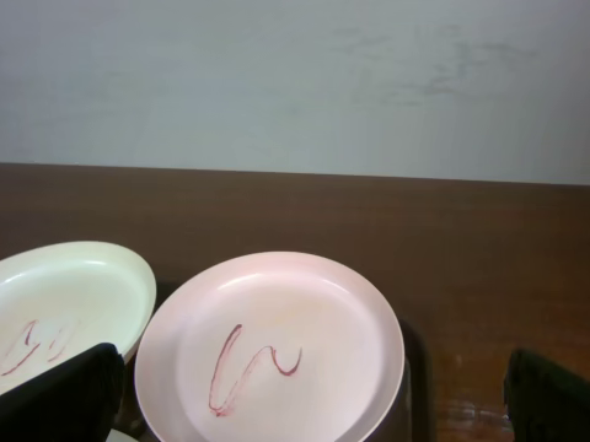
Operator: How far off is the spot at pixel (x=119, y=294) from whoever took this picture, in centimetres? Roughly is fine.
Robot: 36
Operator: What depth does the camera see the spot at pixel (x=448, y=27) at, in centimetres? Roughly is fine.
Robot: 46
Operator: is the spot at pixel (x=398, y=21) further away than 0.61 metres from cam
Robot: no
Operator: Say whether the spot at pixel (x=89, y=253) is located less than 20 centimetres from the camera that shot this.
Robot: no
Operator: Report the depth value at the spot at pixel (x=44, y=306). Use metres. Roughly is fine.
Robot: 0.35
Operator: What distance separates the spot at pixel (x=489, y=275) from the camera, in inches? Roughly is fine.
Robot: 15
